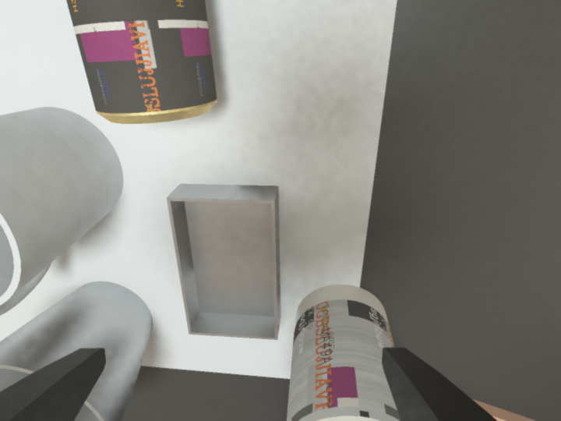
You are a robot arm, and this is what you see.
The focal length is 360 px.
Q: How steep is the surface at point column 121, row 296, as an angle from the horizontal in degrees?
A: 79
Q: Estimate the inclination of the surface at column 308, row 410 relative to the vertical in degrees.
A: 0
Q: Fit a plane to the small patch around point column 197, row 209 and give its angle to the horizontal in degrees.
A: 0
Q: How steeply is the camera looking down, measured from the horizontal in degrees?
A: 64
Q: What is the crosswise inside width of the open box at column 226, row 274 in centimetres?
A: 5.5
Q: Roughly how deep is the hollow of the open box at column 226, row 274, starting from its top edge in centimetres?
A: 1.9
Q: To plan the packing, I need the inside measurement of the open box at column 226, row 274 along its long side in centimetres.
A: 9.3
